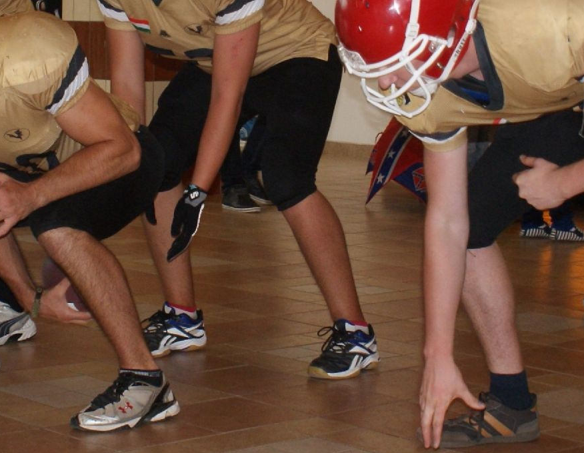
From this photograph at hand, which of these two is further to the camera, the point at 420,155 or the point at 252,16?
the point at 420,155

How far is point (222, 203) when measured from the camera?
913 cm

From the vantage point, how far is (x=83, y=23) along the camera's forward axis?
9.30 m

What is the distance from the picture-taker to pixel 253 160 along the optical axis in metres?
9.23

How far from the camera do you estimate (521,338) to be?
17.1 ft

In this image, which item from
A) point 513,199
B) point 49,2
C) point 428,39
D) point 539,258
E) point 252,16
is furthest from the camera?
point 49,2

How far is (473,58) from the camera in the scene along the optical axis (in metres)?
3.11

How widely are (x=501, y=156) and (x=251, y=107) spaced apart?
135 centimetres

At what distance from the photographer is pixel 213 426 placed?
160 inches

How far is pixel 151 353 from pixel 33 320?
80 centimetres

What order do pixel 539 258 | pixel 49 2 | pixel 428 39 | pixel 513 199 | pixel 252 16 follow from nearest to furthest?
pixel 428 39
pixel 513 199
pixel 252 16
pixel 539 258
pixel 49 2

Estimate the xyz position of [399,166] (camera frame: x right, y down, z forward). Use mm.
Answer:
(623, -349, 7983)

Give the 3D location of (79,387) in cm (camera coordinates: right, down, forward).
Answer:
(-69, 52, 450)

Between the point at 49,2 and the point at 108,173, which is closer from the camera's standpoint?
the point at 108,173

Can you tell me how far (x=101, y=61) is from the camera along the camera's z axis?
926cm

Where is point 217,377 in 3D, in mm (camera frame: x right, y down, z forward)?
(-250, 507, 4663)

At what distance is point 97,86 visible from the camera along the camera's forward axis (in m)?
3.85

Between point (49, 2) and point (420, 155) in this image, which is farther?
point (49, 2)

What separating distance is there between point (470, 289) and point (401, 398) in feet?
2.37

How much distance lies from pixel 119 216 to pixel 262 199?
5.20m

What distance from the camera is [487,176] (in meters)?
3.72

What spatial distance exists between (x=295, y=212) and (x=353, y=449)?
1045 millimetres

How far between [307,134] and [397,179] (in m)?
3.55
